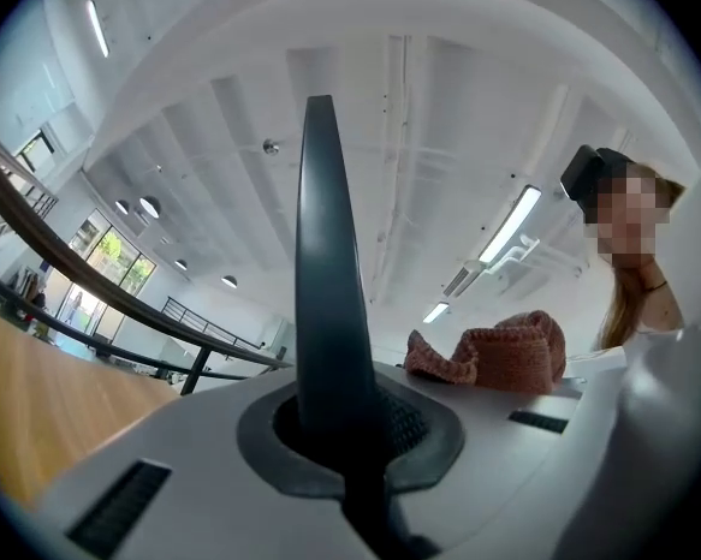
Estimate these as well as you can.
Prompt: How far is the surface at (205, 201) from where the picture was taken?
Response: 3925mm.

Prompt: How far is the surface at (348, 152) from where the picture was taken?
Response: 2345mm.

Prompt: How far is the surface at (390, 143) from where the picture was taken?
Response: 1949mm.

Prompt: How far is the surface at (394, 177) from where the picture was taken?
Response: 2383mm.

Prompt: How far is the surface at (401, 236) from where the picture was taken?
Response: 3350mm.

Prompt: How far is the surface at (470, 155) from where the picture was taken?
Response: 1781mm.

